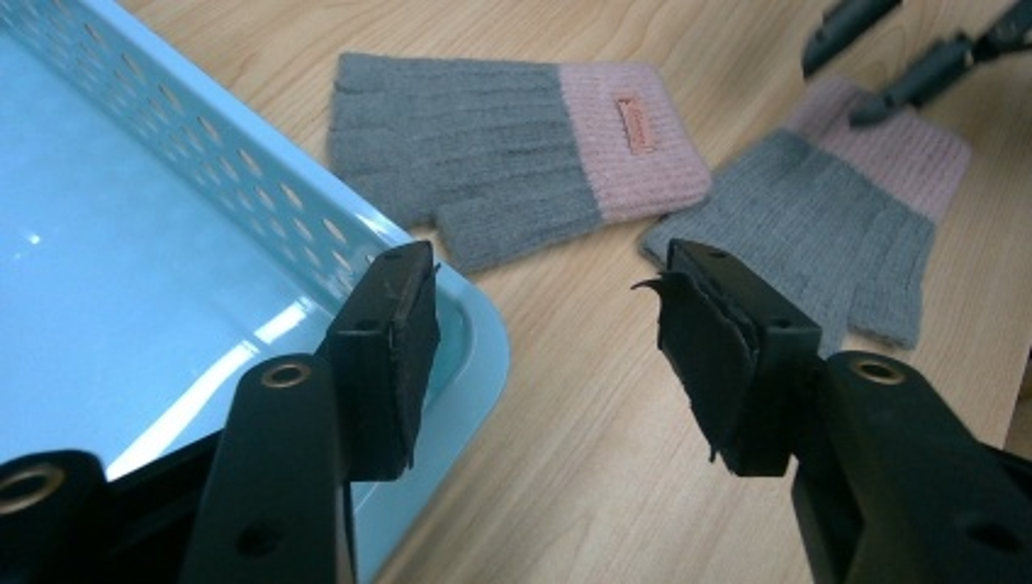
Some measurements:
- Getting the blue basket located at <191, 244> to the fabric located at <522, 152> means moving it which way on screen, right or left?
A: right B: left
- A: right
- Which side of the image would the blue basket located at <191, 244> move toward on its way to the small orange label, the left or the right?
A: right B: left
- A: right
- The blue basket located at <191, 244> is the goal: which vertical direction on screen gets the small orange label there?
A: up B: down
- B: down
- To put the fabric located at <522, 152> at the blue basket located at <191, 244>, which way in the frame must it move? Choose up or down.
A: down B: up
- A: down
